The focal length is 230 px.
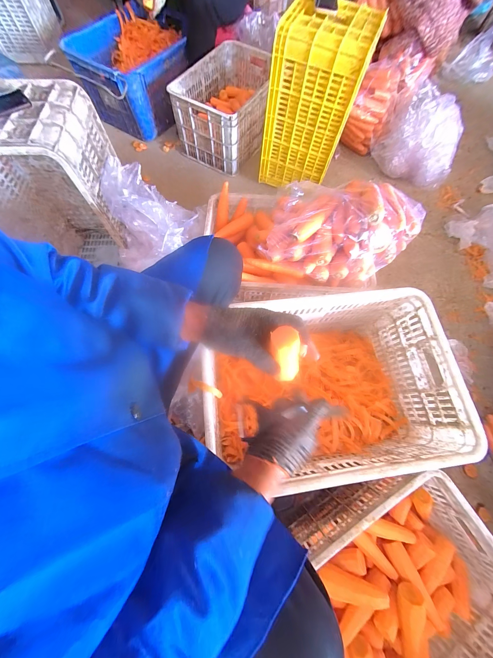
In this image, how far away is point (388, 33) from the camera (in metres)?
1.201

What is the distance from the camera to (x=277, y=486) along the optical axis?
1.550 ft

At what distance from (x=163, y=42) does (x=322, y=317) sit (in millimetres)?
1624

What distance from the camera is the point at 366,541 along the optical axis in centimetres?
55.9

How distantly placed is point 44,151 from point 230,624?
2.786ft

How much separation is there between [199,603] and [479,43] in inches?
121.76

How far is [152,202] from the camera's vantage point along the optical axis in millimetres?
695

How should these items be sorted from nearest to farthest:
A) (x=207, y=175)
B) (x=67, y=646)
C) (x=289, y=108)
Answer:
(x=67, y=646) → (x=289, y=108) → (x=207, y=175)

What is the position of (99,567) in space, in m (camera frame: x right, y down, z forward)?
(-0.101, 0.164, 0.160)

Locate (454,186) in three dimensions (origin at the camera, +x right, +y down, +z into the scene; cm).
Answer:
(111.7, -76.5, 125.1)

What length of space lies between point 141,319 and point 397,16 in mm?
1906

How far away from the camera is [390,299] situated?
0.651m

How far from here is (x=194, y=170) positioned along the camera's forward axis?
3.986 ft

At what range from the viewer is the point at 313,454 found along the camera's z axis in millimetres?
628

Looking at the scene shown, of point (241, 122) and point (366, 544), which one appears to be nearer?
point (366, 544)

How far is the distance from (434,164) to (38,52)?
2.251 metres

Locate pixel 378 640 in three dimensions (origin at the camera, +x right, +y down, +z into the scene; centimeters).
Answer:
(29.5, 69.7, 52.2)

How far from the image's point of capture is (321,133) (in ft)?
2.962

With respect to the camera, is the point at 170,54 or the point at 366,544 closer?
the point at 366,544

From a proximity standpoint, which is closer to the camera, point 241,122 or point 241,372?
point 241,372

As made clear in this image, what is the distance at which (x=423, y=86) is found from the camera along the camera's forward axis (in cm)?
97.8

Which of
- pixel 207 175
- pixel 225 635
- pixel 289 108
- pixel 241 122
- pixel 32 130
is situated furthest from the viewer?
pixel 207 175

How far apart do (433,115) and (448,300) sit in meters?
0.810
